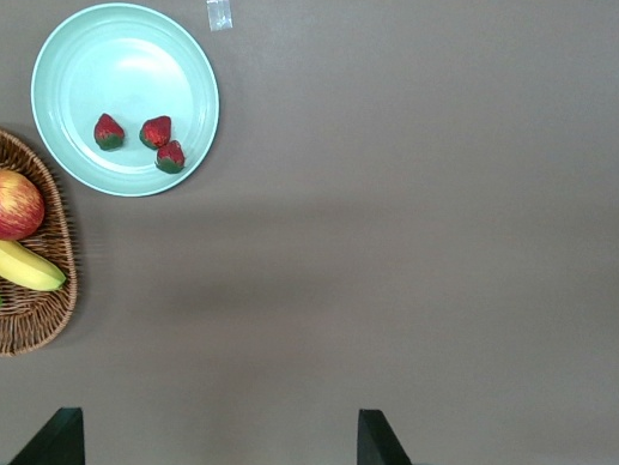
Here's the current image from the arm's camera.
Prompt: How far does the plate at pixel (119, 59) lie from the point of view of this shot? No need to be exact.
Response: 0.50 m

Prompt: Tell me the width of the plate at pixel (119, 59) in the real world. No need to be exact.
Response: 0.20 m

